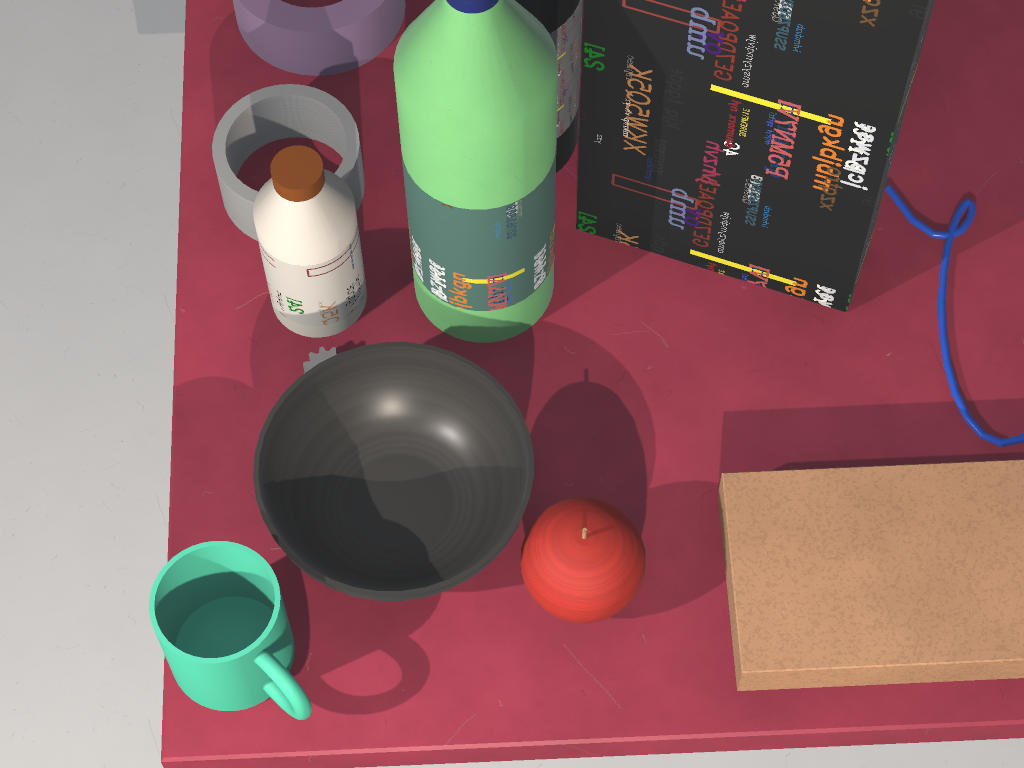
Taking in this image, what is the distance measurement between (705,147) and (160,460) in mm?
1113

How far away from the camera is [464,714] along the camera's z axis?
48.53 inches

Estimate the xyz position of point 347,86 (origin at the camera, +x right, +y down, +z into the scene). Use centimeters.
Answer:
(-10.9, -19.7, 143.4)

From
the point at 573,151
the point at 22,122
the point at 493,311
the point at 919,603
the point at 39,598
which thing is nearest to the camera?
the point at 919,603

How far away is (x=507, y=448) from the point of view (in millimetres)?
1276

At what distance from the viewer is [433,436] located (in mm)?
1305

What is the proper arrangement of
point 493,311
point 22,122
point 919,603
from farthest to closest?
1. point 22,122
2. point 493,311
3. point 919,603

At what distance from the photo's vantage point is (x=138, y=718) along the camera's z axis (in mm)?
2106

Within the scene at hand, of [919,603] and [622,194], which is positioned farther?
[622,194]

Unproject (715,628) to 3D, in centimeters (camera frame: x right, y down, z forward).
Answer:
(11.8, 14.2, 125.5)

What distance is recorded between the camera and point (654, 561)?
1275mm

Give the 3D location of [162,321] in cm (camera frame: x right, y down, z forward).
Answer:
(-37.3, -6.7, 231.0)

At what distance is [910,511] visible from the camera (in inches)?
49.37

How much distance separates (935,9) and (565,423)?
1.315 ft

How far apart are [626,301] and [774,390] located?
0.359ft

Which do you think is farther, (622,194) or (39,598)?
(39,598)

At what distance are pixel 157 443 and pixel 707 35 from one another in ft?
3.96

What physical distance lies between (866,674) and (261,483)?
36.1cm

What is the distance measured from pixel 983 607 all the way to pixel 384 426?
14.48 inches

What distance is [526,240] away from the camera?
125.3cm

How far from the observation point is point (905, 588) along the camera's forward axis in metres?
1.23

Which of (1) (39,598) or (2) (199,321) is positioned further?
(1) (39,598)

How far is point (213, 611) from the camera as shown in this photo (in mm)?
1259
